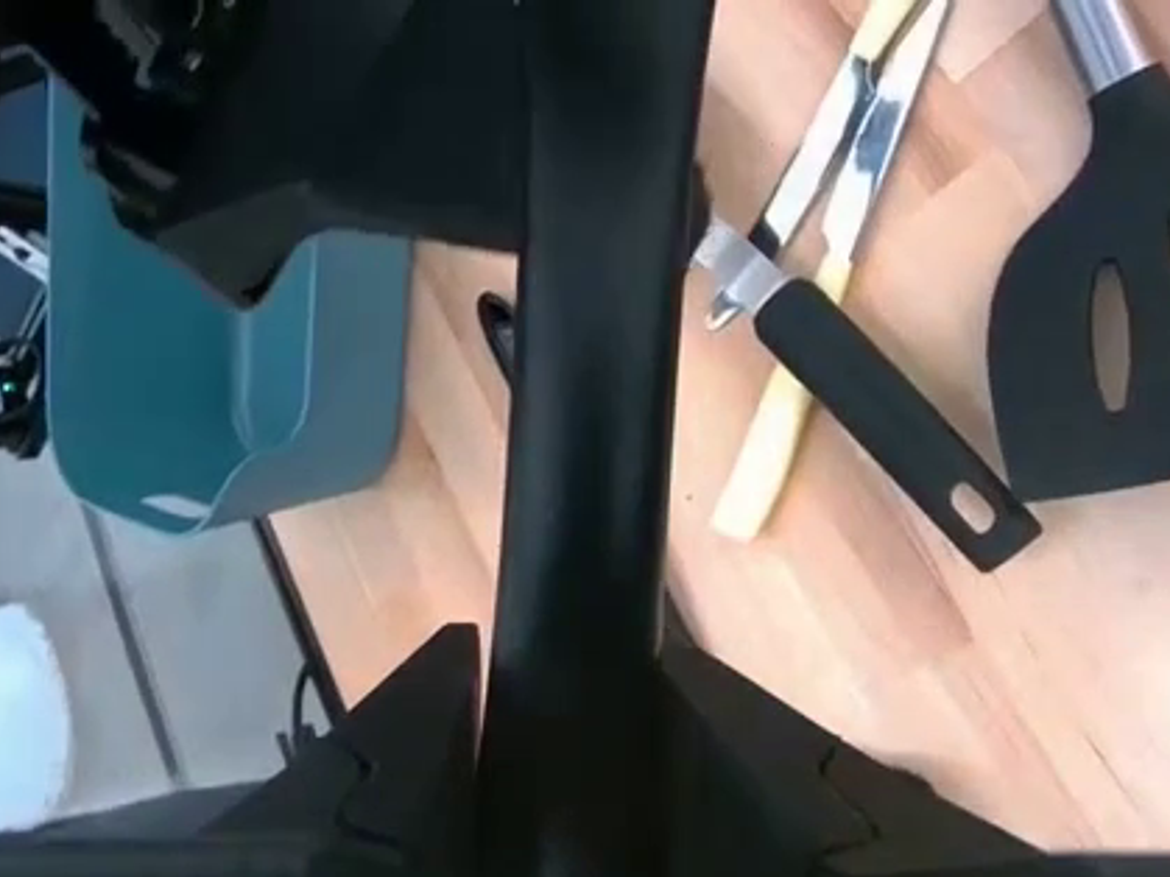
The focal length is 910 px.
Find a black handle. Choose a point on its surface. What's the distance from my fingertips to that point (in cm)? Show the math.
Where the fingertips would meet: pixel (572, 665), depth ~ 10.9 cm
Black handle: pixel (811, 336), depth ~ 31.5 cm
Forward = object depth - fingertip depth = 31.5 - 10.9 = 20.6 cm
Right of the fingertips ~ 10.3 cm
Down from the fingertips ~ -7.9 cm
Straight-line distance = sqrt(forward**2 + right**2 + down**2) = sqrt(20.6**2 + 10.3**2 + (-7.9)**2) = 24.3 cm
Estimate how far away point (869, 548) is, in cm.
33.3
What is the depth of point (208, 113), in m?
0.128
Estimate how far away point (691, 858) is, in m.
0.084
